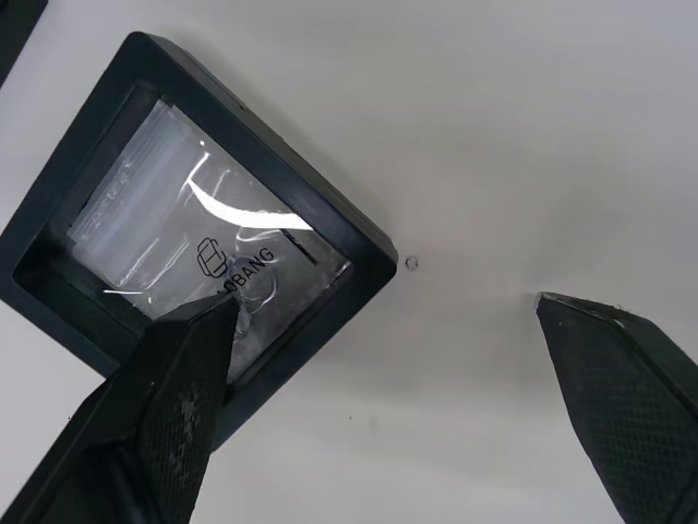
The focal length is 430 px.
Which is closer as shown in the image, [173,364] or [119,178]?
[173,364]

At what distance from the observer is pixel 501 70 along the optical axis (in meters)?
0.091

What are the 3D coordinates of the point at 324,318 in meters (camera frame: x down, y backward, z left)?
(0.012, -0.092, 0.005)

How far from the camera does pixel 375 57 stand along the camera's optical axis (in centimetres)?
9.3

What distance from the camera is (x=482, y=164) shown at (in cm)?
9.6

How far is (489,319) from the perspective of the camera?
10.5 cm

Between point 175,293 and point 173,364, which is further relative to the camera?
point 175,293

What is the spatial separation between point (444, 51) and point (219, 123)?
4.9 cm

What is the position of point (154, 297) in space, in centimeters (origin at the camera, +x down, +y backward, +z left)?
(0.9, -10.7, 4.8)

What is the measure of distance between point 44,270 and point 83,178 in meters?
0.027

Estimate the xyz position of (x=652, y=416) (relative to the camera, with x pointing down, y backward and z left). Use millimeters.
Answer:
(23, -63, -45)

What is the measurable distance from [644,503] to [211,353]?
0.074m

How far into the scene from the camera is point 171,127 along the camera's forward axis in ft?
0.306

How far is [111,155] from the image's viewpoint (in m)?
0.093

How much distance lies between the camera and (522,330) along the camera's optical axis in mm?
105

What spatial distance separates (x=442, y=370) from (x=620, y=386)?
4.5 centimetres

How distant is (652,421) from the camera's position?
0.063 metres

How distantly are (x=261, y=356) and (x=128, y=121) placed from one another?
0.192 feet

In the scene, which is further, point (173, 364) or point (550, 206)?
point (550, 206)

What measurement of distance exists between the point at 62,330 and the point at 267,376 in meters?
0.048

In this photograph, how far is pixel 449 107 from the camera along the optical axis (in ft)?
0.308
